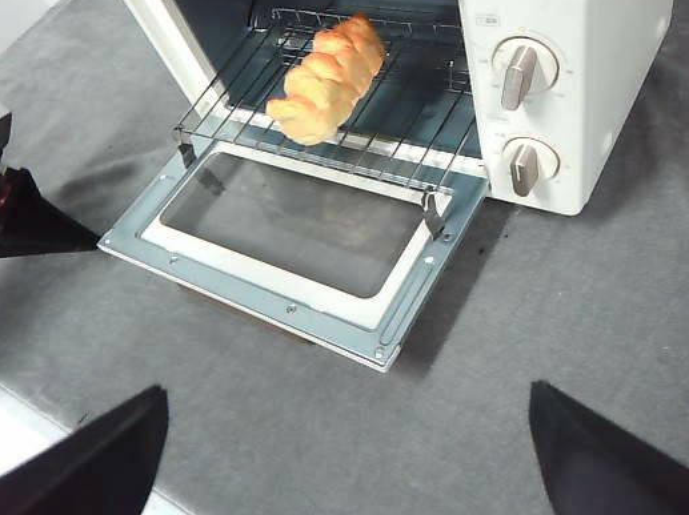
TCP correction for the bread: Left 0.016 metres; up 0.038 metres.
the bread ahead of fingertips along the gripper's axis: 0.340 metres.
